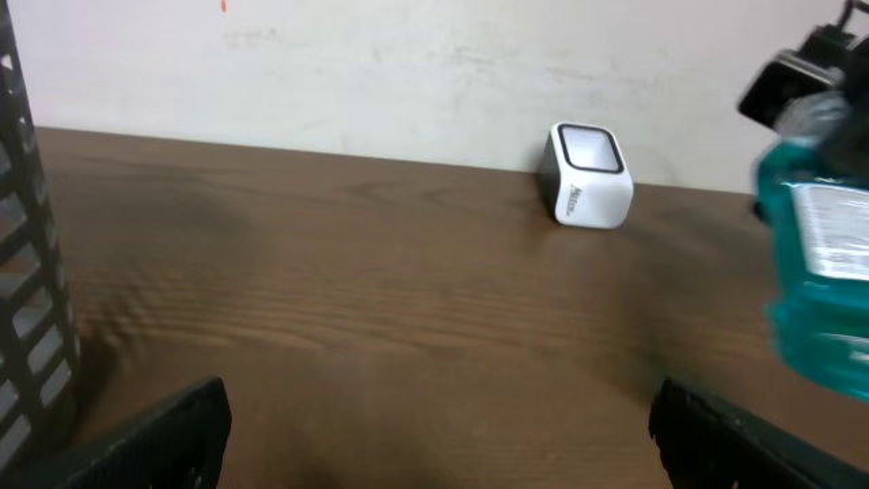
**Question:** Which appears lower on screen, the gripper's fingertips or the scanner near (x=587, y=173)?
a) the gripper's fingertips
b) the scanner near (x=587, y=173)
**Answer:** a

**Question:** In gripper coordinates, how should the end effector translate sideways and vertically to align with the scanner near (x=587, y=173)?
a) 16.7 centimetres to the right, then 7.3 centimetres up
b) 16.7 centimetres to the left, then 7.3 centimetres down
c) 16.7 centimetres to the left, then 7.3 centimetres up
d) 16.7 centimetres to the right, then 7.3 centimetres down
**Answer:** d

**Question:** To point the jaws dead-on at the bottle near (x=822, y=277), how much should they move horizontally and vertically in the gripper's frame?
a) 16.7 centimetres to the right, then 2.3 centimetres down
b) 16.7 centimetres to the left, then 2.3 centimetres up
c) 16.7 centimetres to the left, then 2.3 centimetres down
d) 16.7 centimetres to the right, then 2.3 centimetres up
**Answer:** a

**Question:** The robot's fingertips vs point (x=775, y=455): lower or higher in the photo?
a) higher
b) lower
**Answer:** a

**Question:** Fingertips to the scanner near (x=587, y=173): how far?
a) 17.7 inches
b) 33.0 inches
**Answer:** a

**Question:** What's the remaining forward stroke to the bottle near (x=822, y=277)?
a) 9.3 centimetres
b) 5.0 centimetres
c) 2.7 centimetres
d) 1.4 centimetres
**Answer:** a

